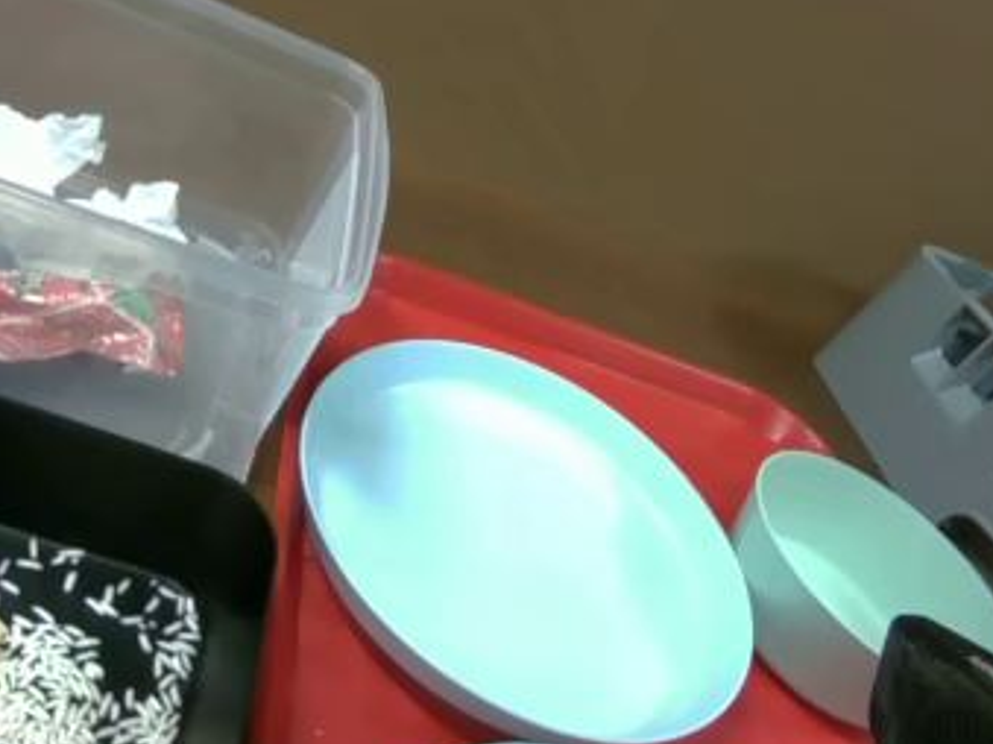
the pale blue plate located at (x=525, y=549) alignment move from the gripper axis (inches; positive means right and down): +1.6, +6.4
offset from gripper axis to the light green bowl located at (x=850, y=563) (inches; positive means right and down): +7.7, +8.4
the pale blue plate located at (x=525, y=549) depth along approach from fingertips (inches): 8.6
